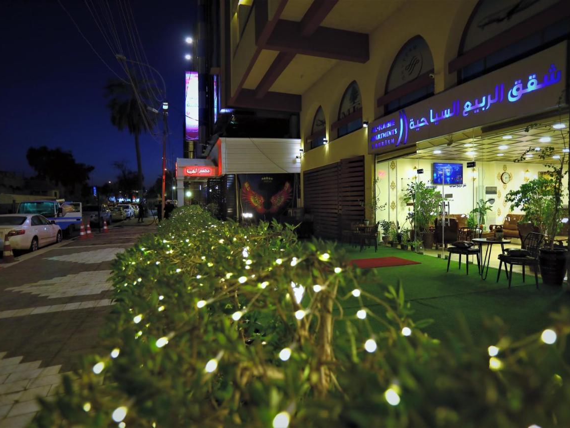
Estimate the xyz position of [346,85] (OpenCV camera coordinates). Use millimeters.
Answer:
(2377, -4921, 12412)

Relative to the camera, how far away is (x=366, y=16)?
9744 mm

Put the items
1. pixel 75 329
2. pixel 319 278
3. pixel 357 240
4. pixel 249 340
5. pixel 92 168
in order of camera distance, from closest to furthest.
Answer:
pixel 319 278 → pixel 249 340 → pixel 75 329 → pixel 357 240 → pixel 92 168

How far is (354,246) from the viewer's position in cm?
1103

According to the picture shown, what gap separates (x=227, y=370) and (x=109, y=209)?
1329 inches

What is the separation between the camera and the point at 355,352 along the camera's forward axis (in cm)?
120

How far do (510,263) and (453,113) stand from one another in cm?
367

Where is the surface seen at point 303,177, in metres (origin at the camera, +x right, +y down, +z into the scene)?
(0.95, -1.89, 16.81)

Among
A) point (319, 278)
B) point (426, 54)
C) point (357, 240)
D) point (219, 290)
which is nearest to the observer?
point (319, 278)

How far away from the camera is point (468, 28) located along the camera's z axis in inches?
300

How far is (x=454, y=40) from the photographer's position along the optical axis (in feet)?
25.4

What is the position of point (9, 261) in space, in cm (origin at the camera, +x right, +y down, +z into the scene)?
(-765, 131, 927)

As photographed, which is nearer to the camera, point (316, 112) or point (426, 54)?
point (426, 54)

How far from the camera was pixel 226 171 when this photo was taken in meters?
17.6

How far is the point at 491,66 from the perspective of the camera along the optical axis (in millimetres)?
7087

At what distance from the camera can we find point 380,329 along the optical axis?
397 cm

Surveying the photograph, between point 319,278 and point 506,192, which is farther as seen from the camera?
point 506,192

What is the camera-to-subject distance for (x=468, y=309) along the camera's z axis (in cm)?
458

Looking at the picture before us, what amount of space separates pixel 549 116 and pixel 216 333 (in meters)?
7.08

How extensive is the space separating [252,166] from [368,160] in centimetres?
839

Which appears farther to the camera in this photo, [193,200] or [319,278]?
[193,200]

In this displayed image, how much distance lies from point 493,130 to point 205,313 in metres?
7.61

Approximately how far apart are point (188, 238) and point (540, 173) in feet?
27.1
